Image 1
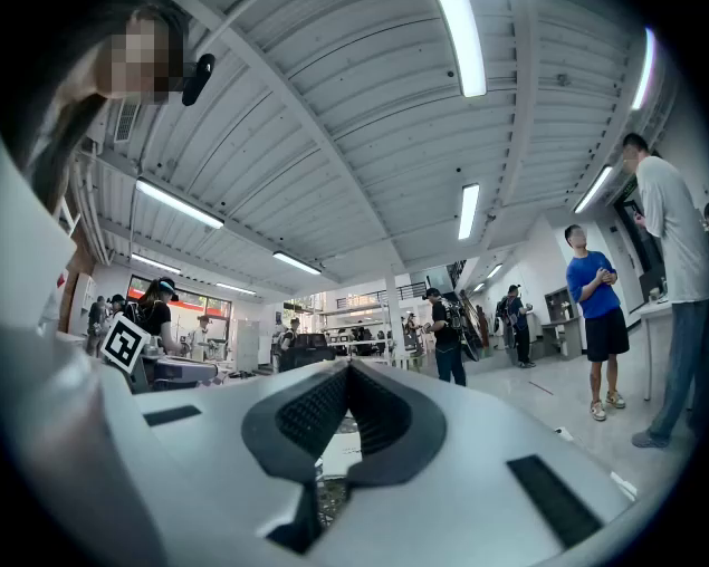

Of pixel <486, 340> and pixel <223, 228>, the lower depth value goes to pixel <223, 228>.
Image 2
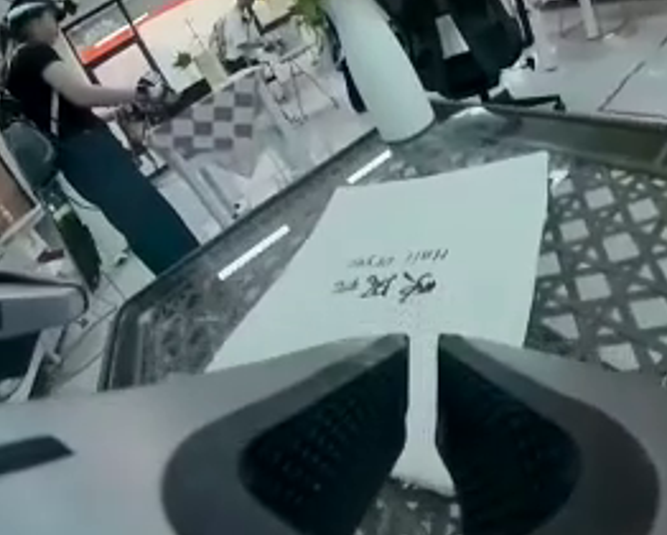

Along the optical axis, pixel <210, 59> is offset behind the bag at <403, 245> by 1.71 m.
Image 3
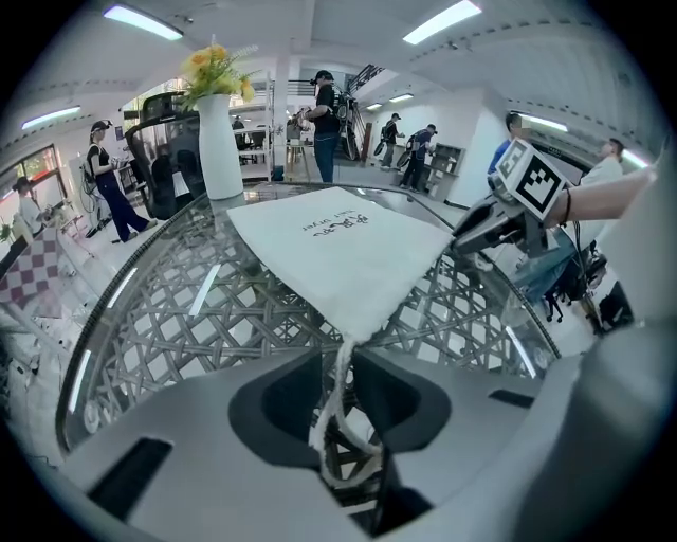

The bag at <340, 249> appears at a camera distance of 0.19 m.
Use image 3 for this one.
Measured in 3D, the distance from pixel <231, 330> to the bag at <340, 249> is 0.14 m.
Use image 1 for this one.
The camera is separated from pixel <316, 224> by 2.66 m.
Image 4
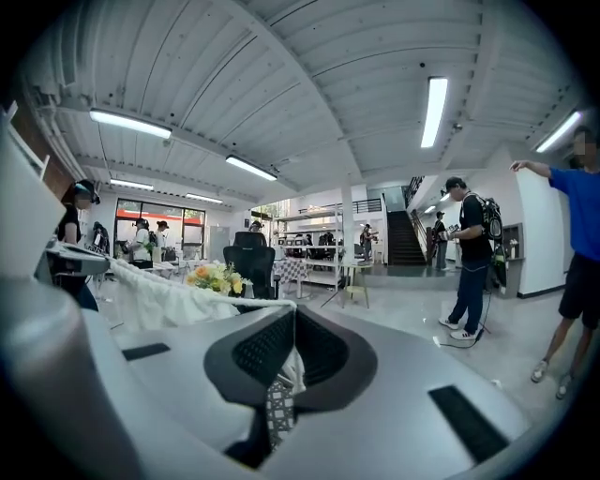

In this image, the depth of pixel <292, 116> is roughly 1.72 m.
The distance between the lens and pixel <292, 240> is 3.97 m.
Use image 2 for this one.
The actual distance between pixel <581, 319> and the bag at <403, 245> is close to 0.17 m.
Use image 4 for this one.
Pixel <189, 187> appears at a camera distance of 3.52 m.
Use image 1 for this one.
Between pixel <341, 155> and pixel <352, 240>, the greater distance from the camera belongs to pixel <352, 240>.
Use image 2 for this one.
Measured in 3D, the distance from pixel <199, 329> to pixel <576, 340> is 0.40 m.
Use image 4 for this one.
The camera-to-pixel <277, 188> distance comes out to 4.44 m.
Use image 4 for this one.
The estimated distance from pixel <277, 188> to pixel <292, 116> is 2.79 m.
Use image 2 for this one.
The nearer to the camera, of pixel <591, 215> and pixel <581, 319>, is pixel <581, 319>.
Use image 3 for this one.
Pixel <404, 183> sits 3.61 m from the camera.
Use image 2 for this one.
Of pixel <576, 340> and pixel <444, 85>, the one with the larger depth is pixel <444, 85>.
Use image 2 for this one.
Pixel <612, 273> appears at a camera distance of 0.23 m.
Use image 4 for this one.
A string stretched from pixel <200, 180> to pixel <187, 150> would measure 1.47 m.
